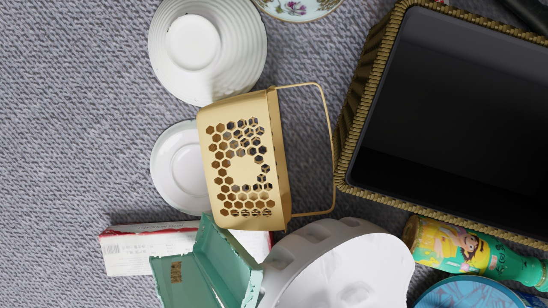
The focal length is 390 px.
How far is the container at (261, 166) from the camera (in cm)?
52.9
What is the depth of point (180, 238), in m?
0.603
